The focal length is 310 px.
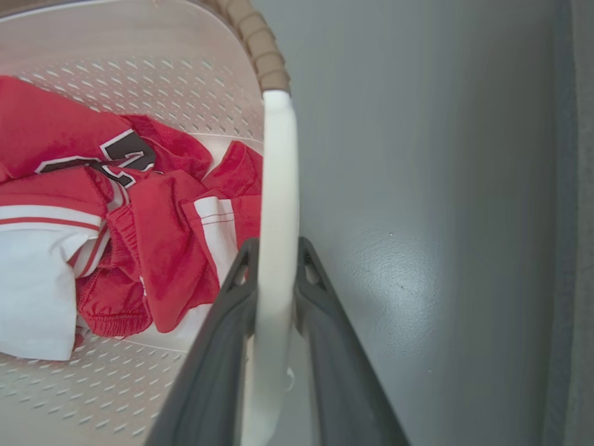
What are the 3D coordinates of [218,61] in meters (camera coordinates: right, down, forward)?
(-0.040, -0.084, 0.153)

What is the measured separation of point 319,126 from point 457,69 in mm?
122

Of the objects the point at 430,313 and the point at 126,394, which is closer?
the point at 126,394

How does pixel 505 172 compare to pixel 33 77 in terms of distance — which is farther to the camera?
pixel 505 172

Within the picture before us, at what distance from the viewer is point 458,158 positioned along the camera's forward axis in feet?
0.861

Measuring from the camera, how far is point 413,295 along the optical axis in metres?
0.263

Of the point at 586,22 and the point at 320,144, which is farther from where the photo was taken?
the point at 320,144

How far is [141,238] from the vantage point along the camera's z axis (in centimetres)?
19.0

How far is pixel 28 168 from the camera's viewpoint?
184 millimetres

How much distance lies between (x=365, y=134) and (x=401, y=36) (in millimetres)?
85

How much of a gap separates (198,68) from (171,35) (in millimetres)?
24

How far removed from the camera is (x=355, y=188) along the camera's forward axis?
270 millimetres

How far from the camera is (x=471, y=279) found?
0.258 m

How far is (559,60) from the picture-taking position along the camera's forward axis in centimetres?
20.7

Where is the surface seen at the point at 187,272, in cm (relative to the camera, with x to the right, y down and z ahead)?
(-7.8, 3.5, 20.9)

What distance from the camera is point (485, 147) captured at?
259 millimetres

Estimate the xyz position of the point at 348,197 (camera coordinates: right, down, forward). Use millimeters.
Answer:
(44, -22, 270)

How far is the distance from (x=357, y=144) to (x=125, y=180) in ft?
0.633

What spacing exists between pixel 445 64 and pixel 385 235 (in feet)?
0.500

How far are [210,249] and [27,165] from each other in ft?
0.445

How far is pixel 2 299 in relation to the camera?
0.614 feet
